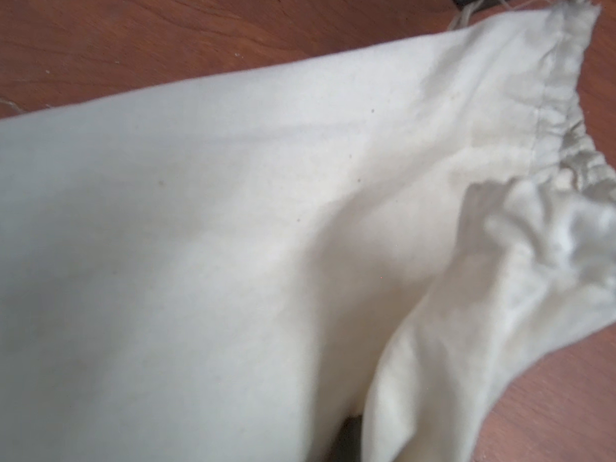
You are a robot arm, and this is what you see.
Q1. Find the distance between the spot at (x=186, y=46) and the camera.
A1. Around 23.5 cm.

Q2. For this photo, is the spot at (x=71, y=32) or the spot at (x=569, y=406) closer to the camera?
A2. The spot at (x=569, y=406) is nearer.

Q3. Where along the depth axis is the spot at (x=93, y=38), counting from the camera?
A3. Roughly 24.3 cm from the viewpoint.

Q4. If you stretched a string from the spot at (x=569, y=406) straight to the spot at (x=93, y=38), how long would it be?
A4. Estimated: 34.3 cm.

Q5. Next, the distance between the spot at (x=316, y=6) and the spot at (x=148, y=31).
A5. About 10.9 cm apart.

